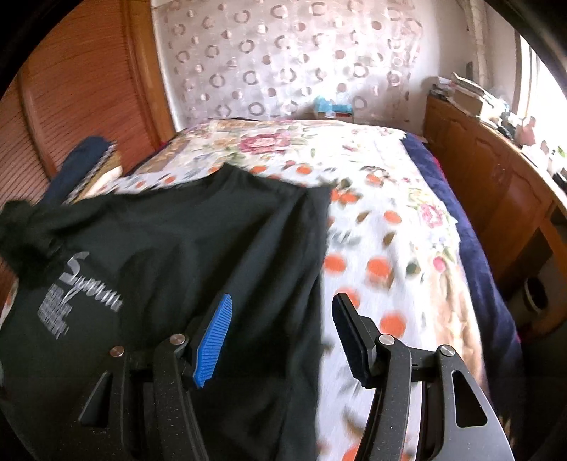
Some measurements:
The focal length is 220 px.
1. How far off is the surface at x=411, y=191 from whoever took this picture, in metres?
0.612 metres
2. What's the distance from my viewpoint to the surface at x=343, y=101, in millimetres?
1535 millimetres
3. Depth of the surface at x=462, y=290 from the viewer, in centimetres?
36.7 centimetres
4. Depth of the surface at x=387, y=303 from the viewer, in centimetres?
13.6 centimetres
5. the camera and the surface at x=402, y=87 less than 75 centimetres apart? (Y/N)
N
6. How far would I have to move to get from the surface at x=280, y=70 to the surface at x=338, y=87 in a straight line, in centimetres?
49.7 centimetres
